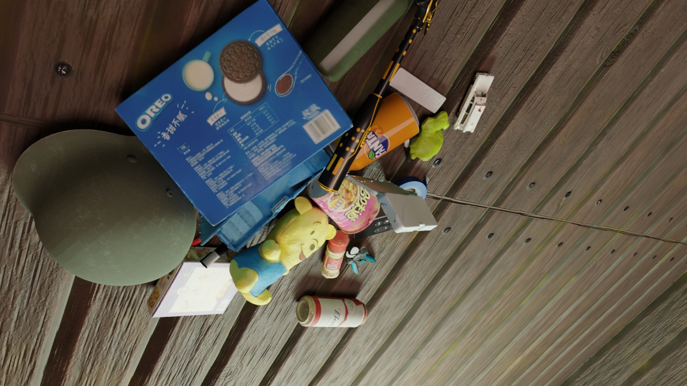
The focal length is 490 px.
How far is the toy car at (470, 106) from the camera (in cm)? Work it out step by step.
Edges: (489, 73), (461, 130)
True size ≈ 11.6 cm
Apparent size = √((489 - 461)² + (130 - 73)²) = 64 px
Distance from the camera = focal length · true size / apparent size = 490 · 11.6 / 64 = 88.8 cm
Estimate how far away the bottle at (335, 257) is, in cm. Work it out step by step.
Edges: (341, 231), (326, 278)
True size ≈ 10.2 cm
Apparent size = √((341 - 326)² + (278 - 231)²) = 49 px
Distance from the camera = focal length · true size / apparent size = 490 · 10.2 / 49 = 102.0 cm
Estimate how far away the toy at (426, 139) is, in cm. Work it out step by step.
Edges: (444, 110), (416, 159)
True size ≈ 10.3 cm
Apparent size = √((444 - 416)² + (159 - 110)²) = 56 px
Distance from the camera = focal length · true size / apparent size = 490 · 10.3 / 56 = 90.1 cm
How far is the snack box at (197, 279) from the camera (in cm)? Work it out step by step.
Edges: (150, 294), (237, 294)
True size ≈ 15.7 cm
Apparent size = 237 - 150 = 87 px
Distance from the camera = focal length · true size / apparent size = 490 · 15.7 / 87 = 88.4 cm
